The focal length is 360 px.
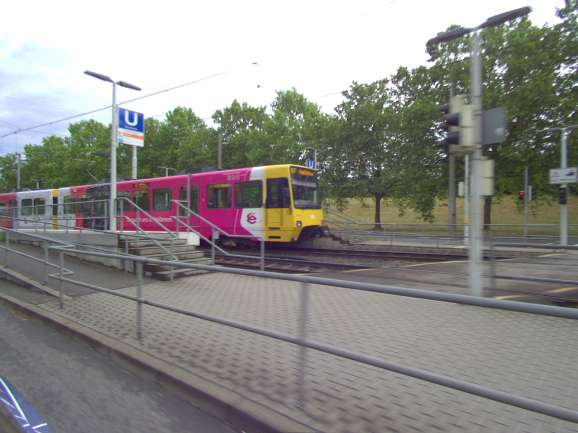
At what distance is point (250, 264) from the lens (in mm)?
12158

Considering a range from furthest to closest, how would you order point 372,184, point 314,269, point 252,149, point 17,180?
1. point 17,180
2. point 252,149
3. point 372,184
4. point 314,269

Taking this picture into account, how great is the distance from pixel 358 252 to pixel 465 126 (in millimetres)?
9611

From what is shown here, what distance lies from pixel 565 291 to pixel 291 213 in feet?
30.2

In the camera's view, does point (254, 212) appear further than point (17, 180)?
No

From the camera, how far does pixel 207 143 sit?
47332 mm

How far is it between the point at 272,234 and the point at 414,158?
20.2 meters

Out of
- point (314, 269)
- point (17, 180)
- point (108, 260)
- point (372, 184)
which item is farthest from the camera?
point (17, 180)

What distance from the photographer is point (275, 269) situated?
390 inches

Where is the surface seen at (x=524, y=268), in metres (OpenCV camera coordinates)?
(5.62, 1.20, 8.46)

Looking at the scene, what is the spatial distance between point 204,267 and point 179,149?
3891 centimetres

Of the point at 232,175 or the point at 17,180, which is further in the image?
the point at 17,180

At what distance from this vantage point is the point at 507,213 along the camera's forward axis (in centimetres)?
4000

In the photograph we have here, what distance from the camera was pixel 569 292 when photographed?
5.97 m

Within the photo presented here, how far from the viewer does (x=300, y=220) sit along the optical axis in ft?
46.4

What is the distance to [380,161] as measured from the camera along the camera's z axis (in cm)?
3361

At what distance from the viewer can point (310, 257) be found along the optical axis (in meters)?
13.2

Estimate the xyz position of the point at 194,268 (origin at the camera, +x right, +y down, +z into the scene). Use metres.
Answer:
(-2.22, 1.20, 8.59)

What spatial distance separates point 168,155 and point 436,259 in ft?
145

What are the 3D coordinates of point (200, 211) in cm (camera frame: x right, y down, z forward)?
(-404, -24, 1655)

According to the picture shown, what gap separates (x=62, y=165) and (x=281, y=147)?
137ft

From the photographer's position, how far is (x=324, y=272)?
10.1 metres

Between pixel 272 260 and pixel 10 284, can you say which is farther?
pixel 272 260
